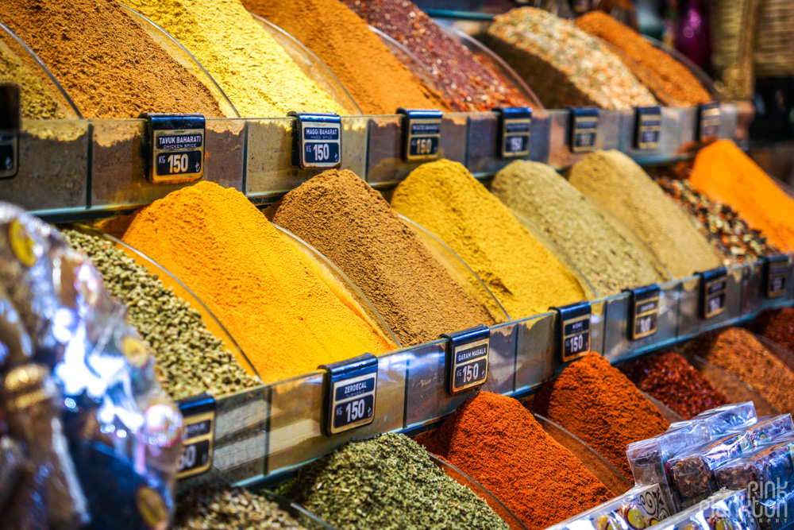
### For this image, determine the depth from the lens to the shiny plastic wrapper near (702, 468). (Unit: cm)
I'd estimate 156.4 cm.

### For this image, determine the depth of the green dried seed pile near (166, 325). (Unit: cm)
I'd estimate 137.9 cm.

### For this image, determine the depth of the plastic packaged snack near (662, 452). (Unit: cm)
I'd estimate 158.5 cm.

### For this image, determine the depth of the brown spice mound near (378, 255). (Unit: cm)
I'd estimate 172.1 cm.

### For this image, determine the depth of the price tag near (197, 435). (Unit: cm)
I'd estimate 126.1 cm.

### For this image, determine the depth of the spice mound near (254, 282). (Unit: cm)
I'd estimate 153.9 cm.

